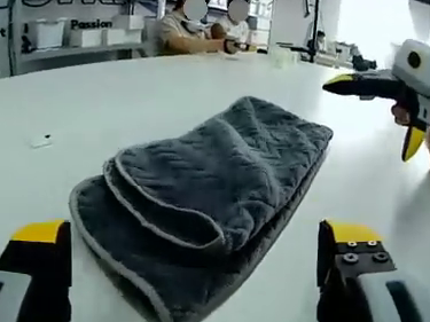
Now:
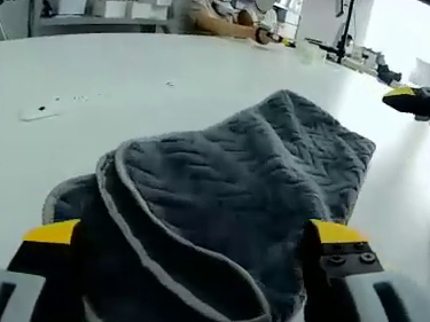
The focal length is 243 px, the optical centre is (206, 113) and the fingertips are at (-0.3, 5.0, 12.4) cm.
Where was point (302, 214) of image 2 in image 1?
[249, 184]
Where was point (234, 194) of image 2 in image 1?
[203, 177]
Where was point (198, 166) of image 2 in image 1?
[176, 161]
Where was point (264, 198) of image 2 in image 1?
[224, 178]
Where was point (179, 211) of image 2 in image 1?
[164, 190]
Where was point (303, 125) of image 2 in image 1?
[262, 123]
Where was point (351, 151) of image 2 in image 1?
[304, 138]
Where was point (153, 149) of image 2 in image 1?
[141, 153]
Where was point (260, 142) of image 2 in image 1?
[223, 140]
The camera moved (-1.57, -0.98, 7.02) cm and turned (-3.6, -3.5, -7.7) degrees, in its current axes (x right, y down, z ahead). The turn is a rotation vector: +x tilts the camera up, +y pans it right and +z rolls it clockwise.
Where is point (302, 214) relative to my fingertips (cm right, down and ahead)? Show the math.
Same point in image 1: (249, 184)
Lens distortion: too large to triangulate
Depth by eye ≈ 14.2 cm
Right of the camera ≈ 6.3 cm
Down from the camera ≈ 6.7 cm
From the fingertips = (right, down, depth) - fingertips = (6.3, 6.7, 14.2) - (-0.3, 5.0, 12.4) = (6.6, 1.7, 1.8) cm
Between the fingers? no
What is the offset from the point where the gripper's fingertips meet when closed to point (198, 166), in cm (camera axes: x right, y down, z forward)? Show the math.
Same point in image 1: (176, 161)
Lens distortion: small
Without the rotation = (176, 161) rotated by (3.6, 3.5, 7.7) degrees = (186, 142)
Shift in y = 142 - 166 = -24 px
Pixels from centre = 142 - 113 = 29 px
Depth = (focal length · move down - pixels from centre · move ahead) / shift = (243 · (-0.98) - 29 · 7.02) / (-24) = (-238.14 - 203.58) / (-24) = -441.72 / (-24) = 18.4 cm
Right of the camera = (x - centre x) · depth / focal length = (198 - 206) · 18.4 / 243 = -0.6 cm
Down from the camera = (y - centre y) · depth / focal length = (166 - 113) · 18.4 / 243 = 4.0 cm
From the fingertips = (right, down, depth) - fingertips = (-0.6, 4.0, 18.4) - (-0.3, 5.0, 12.4) = (-0.3, -1.0, 6.0) cm
Between the fingers? no
